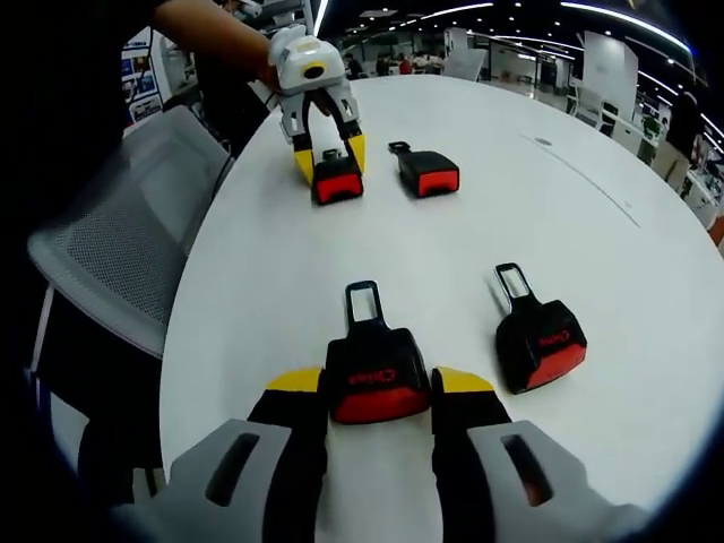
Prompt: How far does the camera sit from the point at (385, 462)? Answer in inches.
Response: 3.6

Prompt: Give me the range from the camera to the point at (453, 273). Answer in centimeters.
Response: 16.7

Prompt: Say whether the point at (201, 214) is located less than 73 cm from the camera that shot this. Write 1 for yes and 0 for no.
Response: 1

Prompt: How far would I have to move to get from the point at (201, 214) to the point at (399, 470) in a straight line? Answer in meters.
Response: 0.452

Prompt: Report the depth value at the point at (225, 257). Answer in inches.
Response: 8.4

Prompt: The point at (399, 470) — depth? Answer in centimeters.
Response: 8.8

